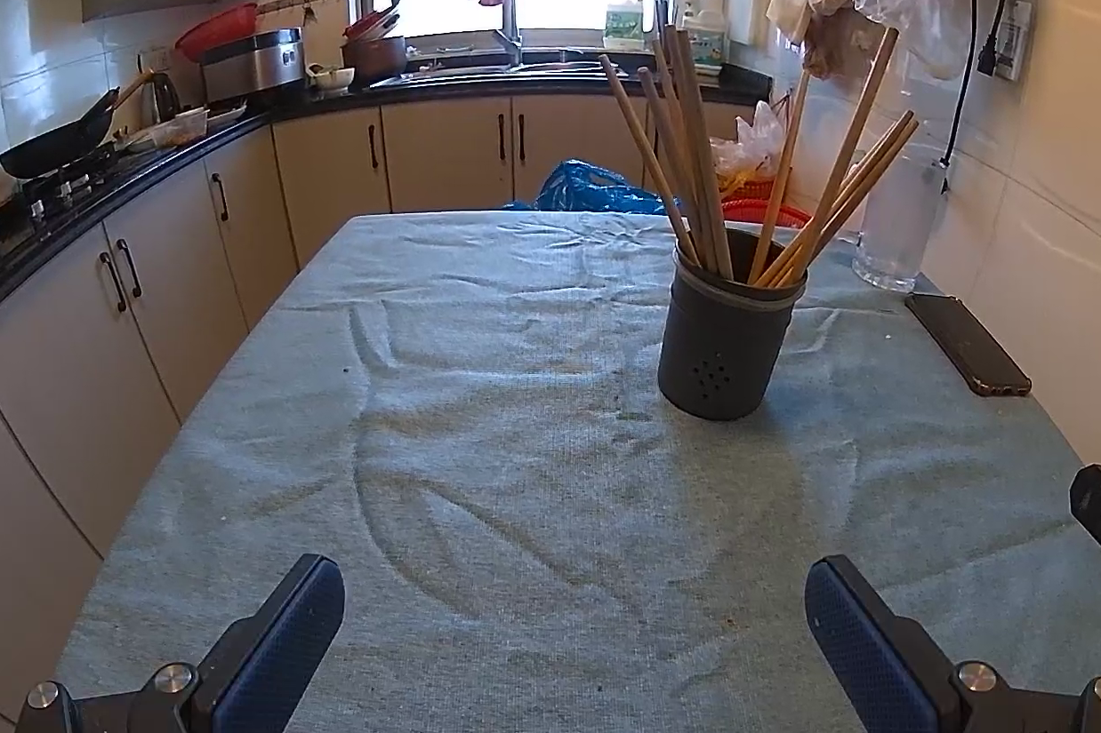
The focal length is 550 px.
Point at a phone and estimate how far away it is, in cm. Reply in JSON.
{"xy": [963, 340], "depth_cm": 42.4}
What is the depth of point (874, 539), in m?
0.27
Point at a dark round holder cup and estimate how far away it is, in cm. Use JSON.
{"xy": [726, 332], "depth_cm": 29.9}
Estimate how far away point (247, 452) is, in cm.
29.8
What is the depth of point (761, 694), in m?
0.20
